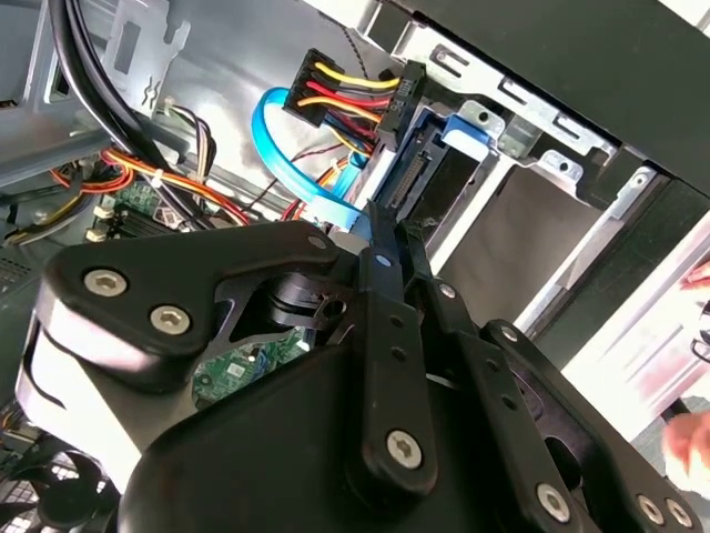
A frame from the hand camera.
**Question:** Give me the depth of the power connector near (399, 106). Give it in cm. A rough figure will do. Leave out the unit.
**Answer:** 13

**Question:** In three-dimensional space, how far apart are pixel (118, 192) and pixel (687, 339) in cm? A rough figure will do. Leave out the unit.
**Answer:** 48

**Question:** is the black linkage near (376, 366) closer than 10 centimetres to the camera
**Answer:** yes

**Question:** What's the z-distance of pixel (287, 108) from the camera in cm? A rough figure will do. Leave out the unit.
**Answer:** 16

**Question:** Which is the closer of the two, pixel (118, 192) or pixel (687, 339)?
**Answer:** pixel (118, 192)

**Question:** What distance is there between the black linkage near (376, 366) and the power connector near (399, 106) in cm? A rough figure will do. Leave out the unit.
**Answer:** 9

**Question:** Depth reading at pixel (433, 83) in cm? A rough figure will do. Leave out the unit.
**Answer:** 15

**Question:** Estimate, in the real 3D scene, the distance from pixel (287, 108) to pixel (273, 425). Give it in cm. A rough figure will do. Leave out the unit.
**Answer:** 12

